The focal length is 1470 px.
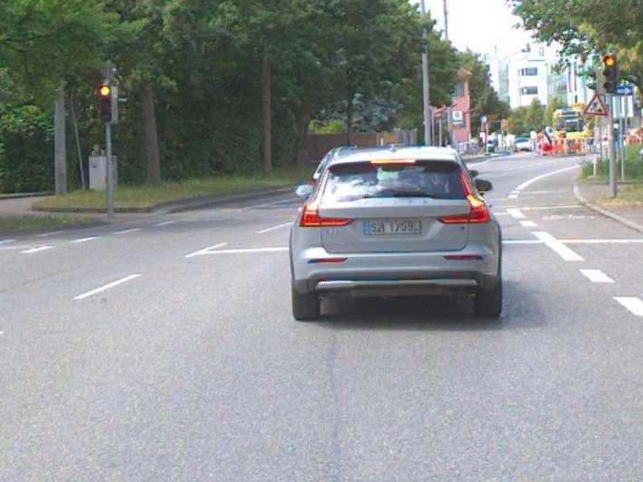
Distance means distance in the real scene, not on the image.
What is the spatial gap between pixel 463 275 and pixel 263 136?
5472 centimetres

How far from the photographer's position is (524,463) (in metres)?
7.26

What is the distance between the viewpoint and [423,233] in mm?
12315

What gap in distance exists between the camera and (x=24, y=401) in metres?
9.38

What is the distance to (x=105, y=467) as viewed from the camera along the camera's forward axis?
735 cm

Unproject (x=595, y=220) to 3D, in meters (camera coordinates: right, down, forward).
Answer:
(4.93, -0.35, 26.55)

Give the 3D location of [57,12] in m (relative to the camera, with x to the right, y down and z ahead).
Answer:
(-5.66, -4.67, 31.28)

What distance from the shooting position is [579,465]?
7.23 m

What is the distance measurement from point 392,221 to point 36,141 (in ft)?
132

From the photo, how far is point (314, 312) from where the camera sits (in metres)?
13.1

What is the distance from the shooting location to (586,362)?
10.4 m

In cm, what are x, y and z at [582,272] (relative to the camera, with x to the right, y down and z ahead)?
(304, 35, 1720)

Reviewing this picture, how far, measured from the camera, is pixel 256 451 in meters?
7.59

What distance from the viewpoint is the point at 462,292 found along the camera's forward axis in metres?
13.0

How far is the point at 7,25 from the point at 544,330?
2135 cm

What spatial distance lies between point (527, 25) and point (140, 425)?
42010mm
